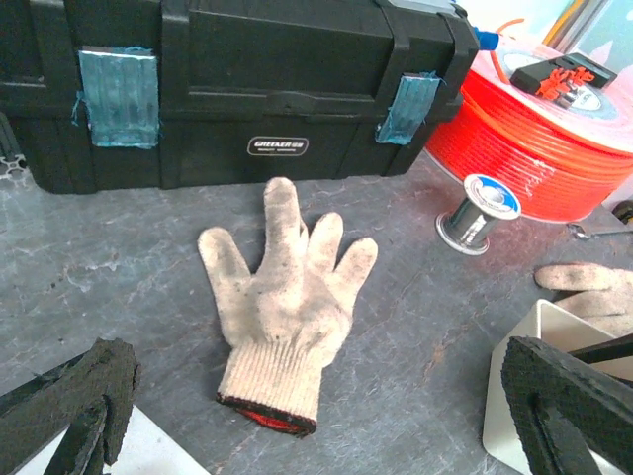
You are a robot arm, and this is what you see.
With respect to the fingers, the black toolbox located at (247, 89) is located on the left.
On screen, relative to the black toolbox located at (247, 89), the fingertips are lower.
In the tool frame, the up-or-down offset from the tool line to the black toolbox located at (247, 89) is 5 centimetres up.
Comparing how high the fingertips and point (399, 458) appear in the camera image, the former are higher.
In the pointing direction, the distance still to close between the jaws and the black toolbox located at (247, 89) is 27 centimetres.
